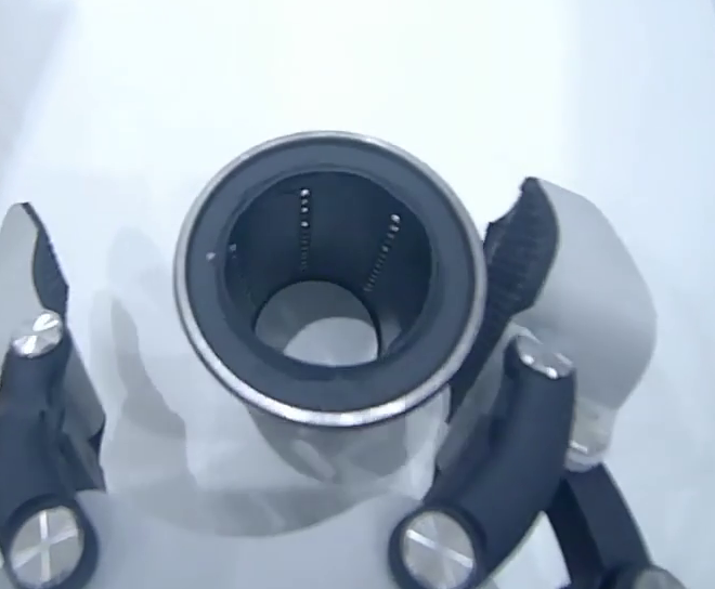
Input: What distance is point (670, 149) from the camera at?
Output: around 17.4 cm
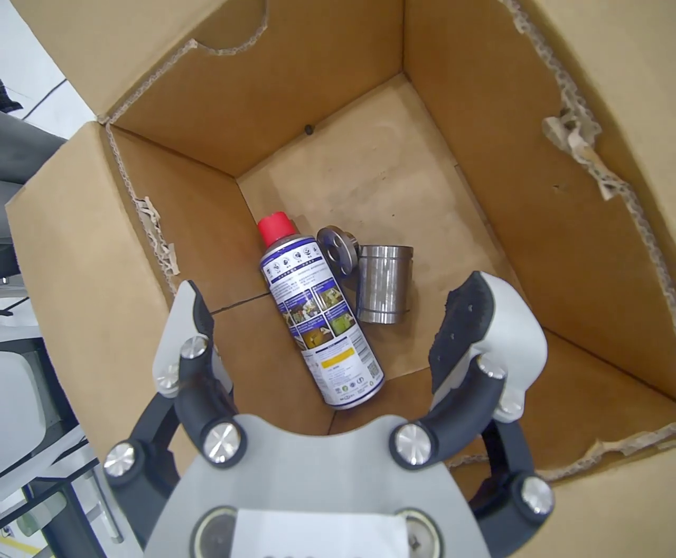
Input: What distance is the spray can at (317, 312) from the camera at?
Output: around 22.5 cm
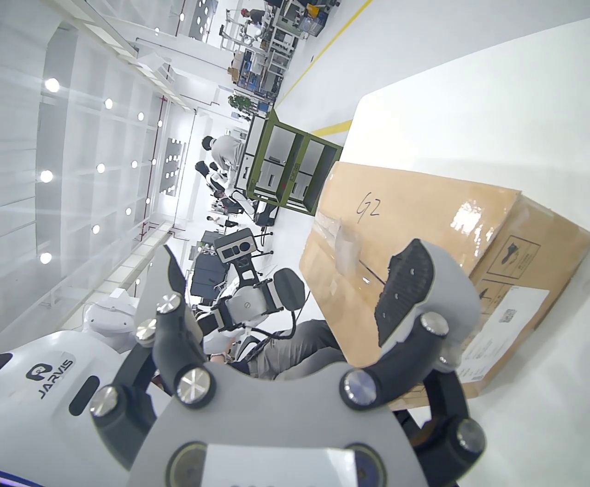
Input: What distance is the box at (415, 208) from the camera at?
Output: around 22.6 cm
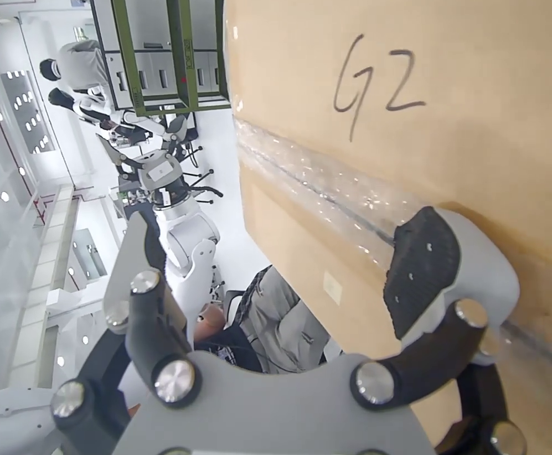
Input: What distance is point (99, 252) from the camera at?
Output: around 581.7 cm
